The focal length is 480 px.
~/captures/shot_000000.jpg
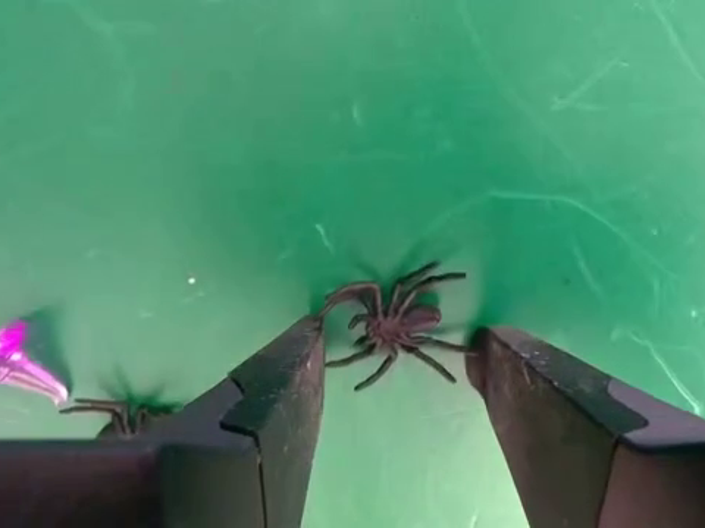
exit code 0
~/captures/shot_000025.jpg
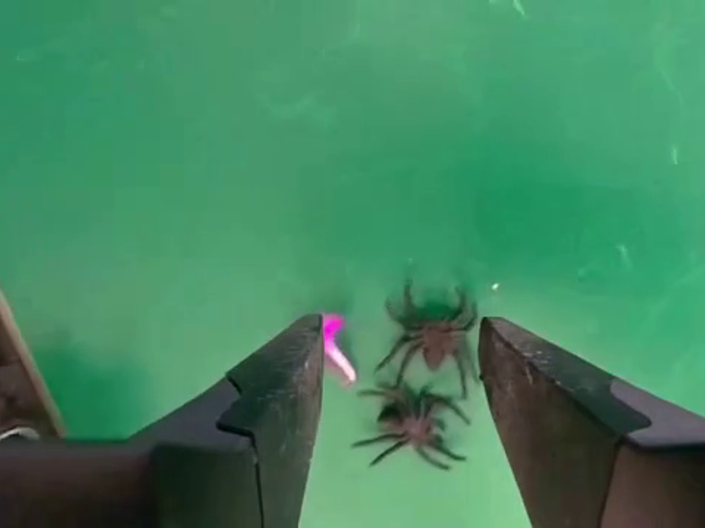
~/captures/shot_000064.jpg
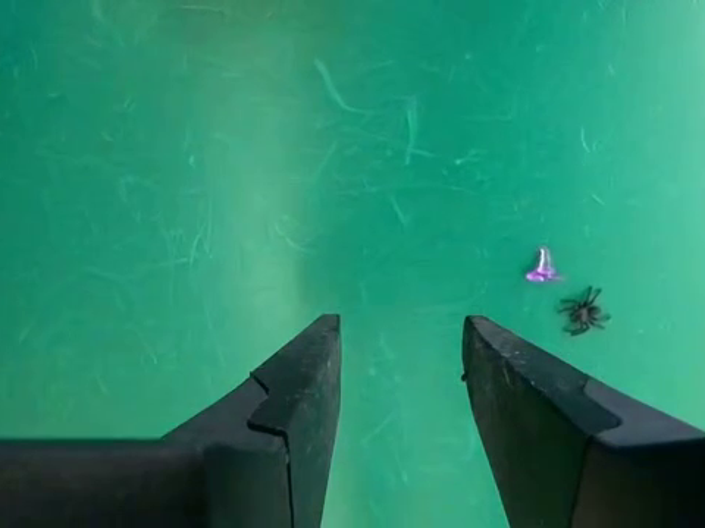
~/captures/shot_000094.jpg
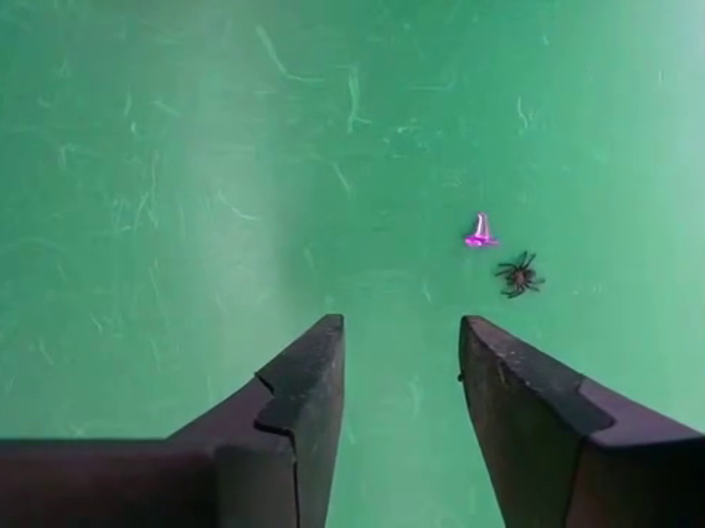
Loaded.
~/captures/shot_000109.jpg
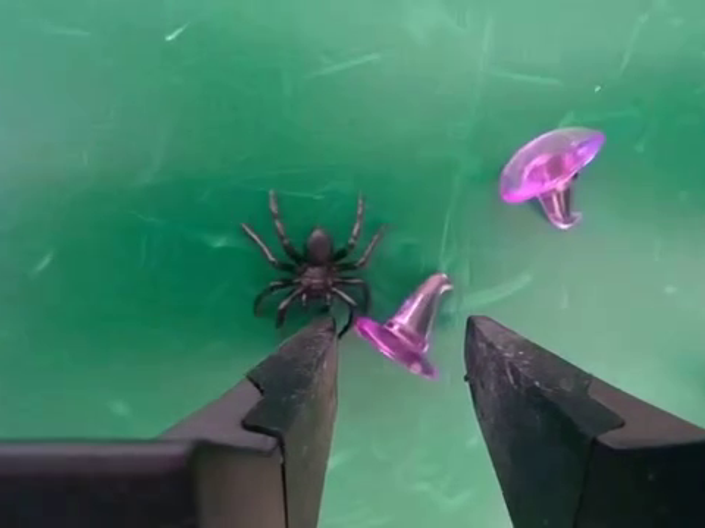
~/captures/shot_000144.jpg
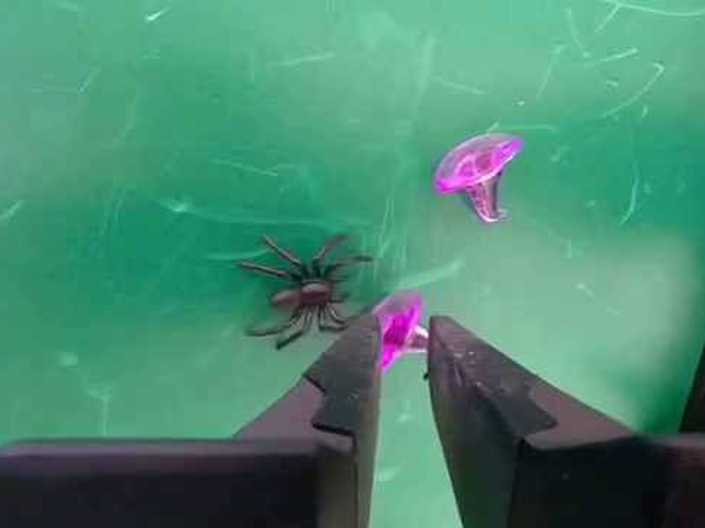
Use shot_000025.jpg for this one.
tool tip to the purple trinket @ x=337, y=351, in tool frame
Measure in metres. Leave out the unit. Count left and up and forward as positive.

(+0.021, -0.018, +0.028)

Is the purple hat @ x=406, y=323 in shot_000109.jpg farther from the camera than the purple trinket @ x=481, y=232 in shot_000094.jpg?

No.

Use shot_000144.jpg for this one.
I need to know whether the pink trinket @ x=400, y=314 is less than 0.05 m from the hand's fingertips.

Yes.

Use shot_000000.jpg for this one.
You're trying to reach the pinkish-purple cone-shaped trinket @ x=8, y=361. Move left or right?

left

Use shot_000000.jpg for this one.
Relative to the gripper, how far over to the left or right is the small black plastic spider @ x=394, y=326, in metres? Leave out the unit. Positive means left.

+0.005

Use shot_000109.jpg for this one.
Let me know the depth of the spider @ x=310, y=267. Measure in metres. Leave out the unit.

0.103

